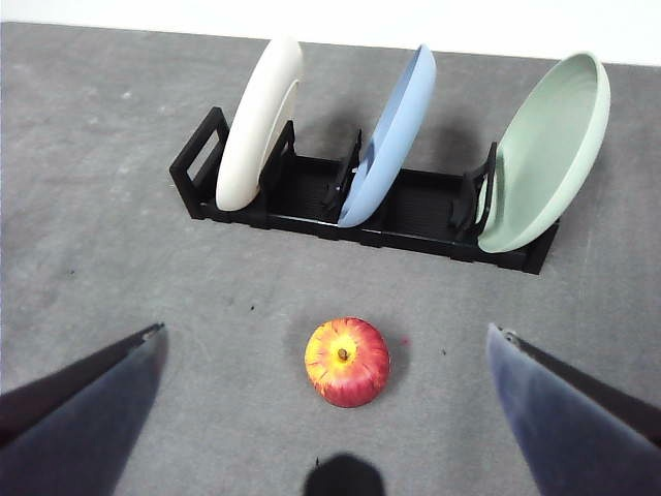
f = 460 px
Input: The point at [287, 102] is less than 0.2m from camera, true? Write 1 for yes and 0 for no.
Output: 0
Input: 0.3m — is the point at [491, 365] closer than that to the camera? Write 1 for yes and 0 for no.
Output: 1
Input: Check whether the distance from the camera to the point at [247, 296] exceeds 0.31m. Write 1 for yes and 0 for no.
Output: 1
